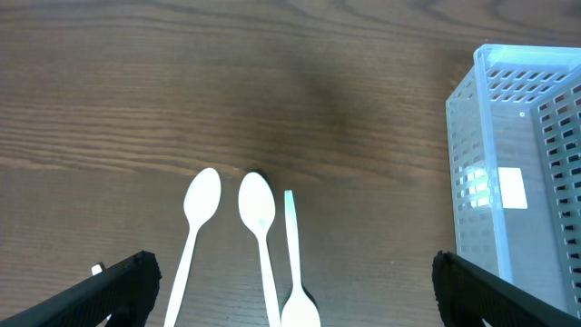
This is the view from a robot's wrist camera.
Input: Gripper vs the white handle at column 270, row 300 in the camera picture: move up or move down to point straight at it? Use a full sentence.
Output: The gripper, to aim squarely at the white handle at column 270, row 300, must move in the image down.
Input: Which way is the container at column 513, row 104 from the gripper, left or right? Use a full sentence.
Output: Relative to the end effector, the container at column 513, row 104 falls on the right.
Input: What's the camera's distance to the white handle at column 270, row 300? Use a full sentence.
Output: Along the camera's viewing axis, the white handle at column 270, row 300 is 0.294 m out.
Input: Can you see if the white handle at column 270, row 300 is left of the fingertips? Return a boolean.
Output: true
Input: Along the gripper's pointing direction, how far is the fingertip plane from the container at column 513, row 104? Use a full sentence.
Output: Along the tool axis, the container at column 513, row 104 sits beyond the tool tip by 0.268 m.
